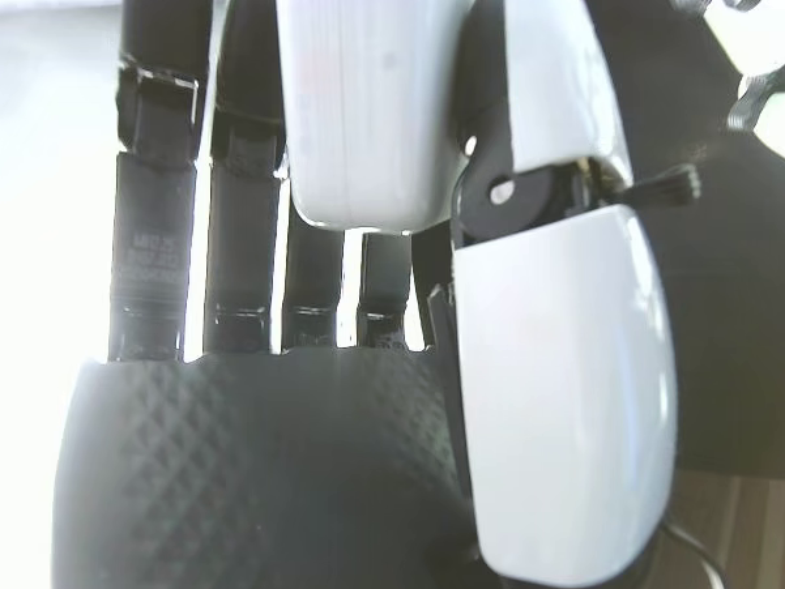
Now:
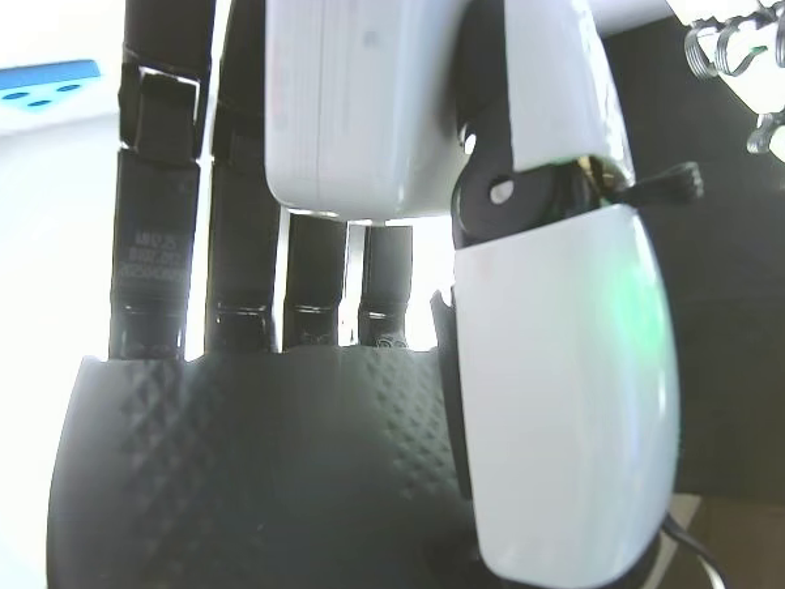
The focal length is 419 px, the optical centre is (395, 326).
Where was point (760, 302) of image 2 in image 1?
[681, 282]
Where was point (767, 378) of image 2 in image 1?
[683, 355]
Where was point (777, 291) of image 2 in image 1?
[698, 272]
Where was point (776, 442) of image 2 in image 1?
[688, 414]
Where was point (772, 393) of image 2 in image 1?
[687, 369]
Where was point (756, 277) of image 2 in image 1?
[679, 257]
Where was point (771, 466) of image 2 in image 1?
[682, 436]
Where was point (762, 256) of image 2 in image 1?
[685, 236]
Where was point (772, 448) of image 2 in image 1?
[684, 420]
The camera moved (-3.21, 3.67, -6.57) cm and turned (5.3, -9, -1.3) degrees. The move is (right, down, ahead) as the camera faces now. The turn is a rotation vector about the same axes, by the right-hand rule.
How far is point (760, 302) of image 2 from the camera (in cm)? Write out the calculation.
Match in image 1: (681, 282)
Lens distortion: too large to triangulate
Depth ~ 64.6 cm
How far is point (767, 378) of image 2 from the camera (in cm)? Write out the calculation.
Match in image 1: (683, 355)
Lens distortion: too large to triangulate
Depth ~ 69.1 cm
